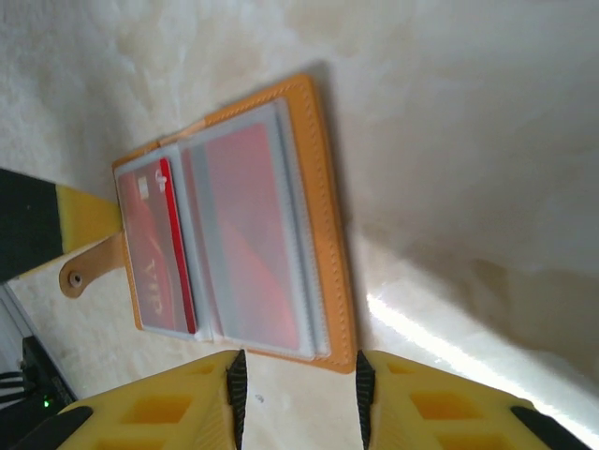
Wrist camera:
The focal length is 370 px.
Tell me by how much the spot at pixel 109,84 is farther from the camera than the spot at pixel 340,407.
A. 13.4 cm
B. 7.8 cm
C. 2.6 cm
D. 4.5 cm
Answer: B. 7.8 cm
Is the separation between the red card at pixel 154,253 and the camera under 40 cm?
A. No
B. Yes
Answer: B. Yes
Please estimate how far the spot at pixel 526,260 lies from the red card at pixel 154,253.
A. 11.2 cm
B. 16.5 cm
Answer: B. 16.5 cm
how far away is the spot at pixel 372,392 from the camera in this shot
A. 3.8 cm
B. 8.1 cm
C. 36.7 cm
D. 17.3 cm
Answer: B. 8.1 cm
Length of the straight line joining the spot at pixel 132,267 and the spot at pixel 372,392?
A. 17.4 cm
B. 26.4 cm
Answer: A. 17.4 cm
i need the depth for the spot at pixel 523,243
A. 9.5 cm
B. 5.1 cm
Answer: A. 9.5 cm
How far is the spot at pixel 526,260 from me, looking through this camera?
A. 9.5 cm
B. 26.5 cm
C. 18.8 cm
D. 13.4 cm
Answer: A. 9.5 cm
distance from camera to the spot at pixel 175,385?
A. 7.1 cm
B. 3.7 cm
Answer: A. 7.1 cm
